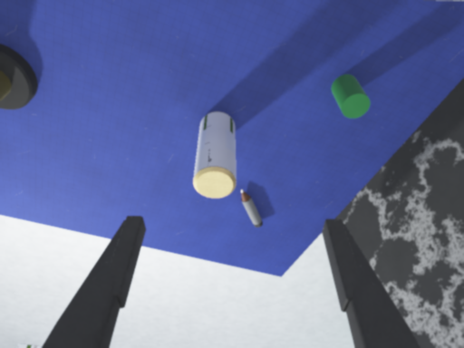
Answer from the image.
Could you tell me how far to the left or right the cylinder at 350,96 is from the fingers? Give it in m. -> right 0.143
Where does the can at 216,156 sit laterally compared with the fingertips? Give it in m. -> left 0.024
Distance-wise, which is closer to the fingertips: point 395,102 or point 223,1? -> point 223,1
